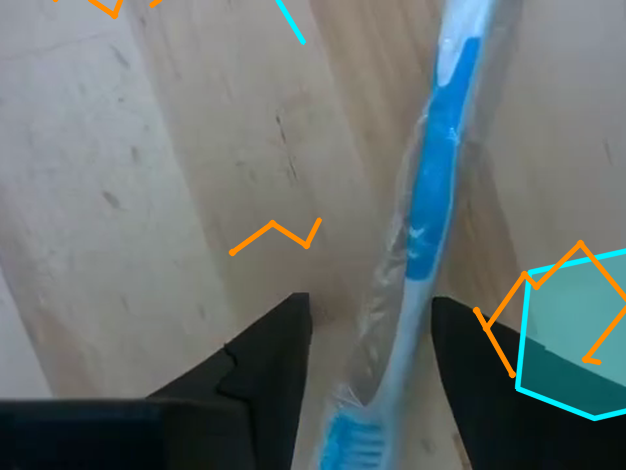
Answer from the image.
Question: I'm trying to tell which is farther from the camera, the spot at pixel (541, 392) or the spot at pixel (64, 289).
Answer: The spot at pixel (64, 289).

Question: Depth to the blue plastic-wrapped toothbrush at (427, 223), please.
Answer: ~10.7 centimeters.

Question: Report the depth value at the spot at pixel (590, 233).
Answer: ~11.1 centimeters.

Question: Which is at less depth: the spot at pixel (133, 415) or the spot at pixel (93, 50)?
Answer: The spot at pixel (133, 415).

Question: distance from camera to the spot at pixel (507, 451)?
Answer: ~6.8 centimeters.

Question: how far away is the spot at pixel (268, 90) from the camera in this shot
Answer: ~10.9 centimeters.

